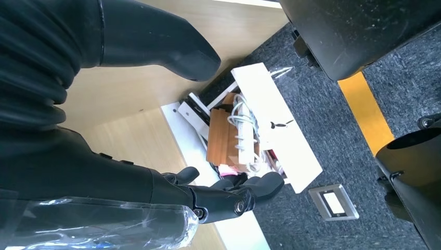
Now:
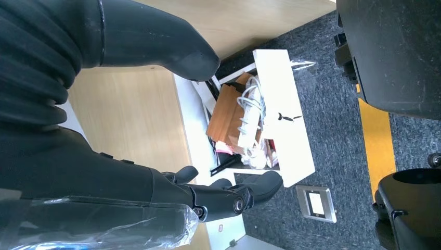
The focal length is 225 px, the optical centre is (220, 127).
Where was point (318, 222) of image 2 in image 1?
[341, 222]
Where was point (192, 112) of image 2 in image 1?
[189, 142]
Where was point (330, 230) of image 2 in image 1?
[356, 227]
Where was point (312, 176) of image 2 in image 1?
[321, 176]
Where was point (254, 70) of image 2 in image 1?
[237, 88]
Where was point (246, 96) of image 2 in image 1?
[235, 113]
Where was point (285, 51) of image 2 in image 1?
[261, 63]
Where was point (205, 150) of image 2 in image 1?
[210, 177]
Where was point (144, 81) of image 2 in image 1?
[135, 124]
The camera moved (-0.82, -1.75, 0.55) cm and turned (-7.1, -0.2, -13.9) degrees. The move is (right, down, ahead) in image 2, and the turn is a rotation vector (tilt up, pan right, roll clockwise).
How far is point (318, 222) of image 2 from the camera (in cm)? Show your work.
Same point in image 1: (341, 222)
Lens distortion: small
Corrected for the turn = (341, 222) rotated by (7.1, 0.2, 13.9) degrees = (314, 216)
Disparity in y = 216 - 222 = -6 px, too small to triangulate
Estimated depth: about 71.4 cm
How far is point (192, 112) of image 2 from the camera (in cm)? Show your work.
Same point in image 1: (189, 142)
Lens distortion: small
Corrected for the turn = (189, 142) rotated by (7.1, 0.2, 13.9) degrees = (190, 107)
Disparity in y = 107 - 112 = -5 px, too small to triangulate
Estimated depth: about 74.6 cm
